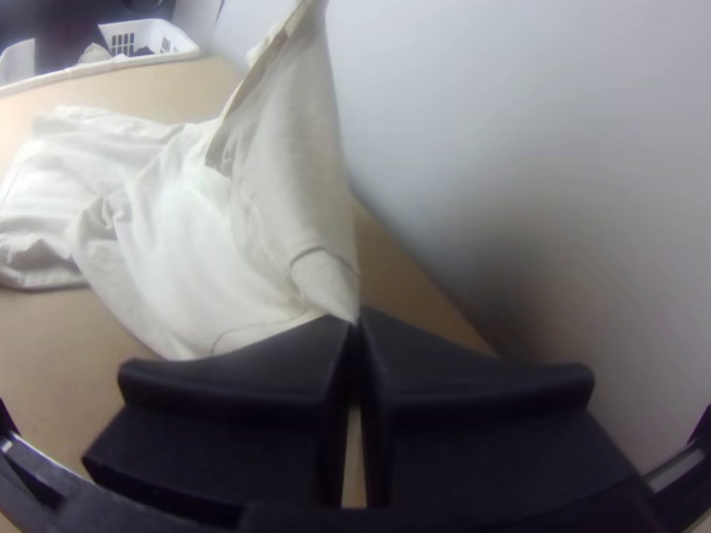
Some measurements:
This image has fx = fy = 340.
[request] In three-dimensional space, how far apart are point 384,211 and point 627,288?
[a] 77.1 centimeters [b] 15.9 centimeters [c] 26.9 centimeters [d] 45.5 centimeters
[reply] [d] 45.5 centimeters
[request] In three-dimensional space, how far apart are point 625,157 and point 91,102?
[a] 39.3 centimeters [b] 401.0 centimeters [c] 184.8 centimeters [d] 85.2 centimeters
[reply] [d] 85.2 centimeters
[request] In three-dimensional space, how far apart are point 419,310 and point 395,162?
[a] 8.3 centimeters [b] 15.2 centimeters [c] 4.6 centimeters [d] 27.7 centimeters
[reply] [d] 27.7 centimeters
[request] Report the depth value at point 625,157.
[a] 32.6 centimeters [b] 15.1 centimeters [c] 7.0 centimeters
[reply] [a] 32.6 centimeters
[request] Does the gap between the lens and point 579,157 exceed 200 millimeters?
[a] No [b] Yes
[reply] [b] Yes
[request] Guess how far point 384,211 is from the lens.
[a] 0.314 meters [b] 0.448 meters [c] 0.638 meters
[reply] [c] 0.638 meters
